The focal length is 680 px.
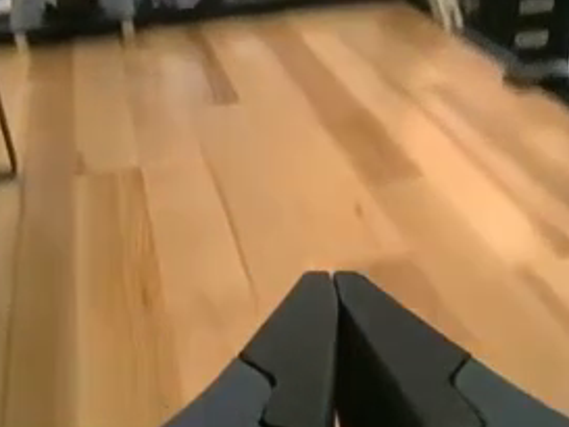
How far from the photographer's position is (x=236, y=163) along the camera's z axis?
1.608 feet

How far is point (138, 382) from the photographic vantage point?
31.4cm

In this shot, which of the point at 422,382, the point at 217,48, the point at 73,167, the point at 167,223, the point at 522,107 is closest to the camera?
the point at 422,382

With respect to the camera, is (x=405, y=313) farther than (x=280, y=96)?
No

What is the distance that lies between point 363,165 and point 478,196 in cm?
8.4

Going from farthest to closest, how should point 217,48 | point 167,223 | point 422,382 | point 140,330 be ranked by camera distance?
point 217,48
point 167,223
point 140,330
point 422,382

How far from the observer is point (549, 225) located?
41.2cm

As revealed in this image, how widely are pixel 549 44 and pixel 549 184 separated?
1.731 ft

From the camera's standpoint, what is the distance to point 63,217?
0.434 metres

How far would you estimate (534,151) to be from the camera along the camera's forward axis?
493 millimetres

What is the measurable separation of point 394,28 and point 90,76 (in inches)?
13.09

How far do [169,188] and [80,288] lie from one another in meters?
0.111

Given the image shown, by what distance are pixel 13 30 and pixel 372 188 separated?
1.464 ft

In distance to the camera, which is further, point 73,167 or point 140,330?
point 73,167

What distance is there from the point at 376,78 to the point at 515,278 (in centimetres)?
29.8

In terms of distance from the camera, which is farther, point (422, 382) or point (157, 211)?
point (157, 211)

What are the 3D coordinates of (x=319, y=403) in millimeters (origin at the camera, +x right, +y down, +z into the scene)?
(3, 18, 66)

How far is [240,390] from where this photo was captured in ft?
0.223

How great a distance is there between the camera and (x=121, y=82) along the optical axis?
62.6cm

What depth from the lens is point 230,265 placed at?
38.8 cm

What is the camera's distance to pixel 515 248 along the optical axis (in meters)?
0.393

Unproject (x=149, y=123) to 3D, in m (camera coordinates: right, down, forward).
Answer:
(-0.111, -0.074, 0.549)

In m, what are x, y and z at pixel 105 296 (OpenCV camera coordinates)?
(-0.098, 0.045, 0.368)
